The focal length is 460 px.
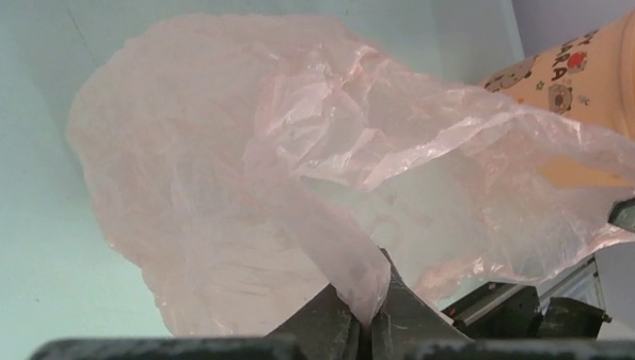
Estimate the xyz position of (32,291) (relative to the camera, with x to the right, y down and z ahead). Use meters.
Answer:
(-0.213, 0.084, 0.367)

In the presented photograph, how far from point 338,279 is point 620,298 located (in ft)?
2.943

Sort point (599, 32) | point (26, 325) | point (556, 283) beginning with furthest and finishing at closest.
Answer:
1. point (556, 283)
2. point (599, 32)
3. point (26, 325)

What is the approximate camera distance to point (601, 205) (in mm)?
273

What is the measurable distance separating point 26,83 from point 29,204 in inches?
3.70

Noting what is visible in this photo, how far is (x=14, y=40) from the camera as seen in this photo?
1.269 ft

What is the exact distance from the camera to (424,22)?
0.637 meters

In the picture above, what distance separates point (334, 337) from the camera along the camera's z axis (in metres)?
0.077

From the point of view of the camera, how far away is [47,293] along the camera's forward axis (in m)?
0.372

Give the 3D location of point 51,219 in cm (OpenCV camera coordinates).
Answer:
(-20.5, 3.1, 38.1)

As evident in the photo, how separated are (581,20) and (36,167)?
2.616 ft

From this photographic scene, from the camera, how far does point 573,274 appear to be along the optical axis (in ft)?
2.476

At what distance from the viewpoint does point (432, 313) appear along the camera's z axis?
87mm

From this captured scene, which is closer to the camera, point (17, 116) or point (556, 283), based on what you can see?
point (17, 116)

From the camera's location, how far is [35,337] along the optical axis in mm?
364

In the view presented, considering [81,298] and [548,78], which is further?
[548,78]

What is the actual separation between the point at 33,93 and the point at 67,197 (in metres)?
0.084

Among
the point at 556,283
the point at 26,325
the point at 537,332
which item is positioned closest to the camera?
the point at 26,325

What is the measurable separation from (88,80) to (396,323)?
0.384 m

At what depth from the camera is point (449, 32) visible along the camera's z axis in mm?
664

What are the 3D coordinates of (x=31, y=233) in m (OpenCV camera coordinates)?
(-0.216, 0.041, 0.373)

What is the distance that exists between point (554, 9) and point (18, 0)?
30.29 inches

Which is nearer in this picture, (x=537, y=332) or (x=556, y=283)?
(x=537, y=332)
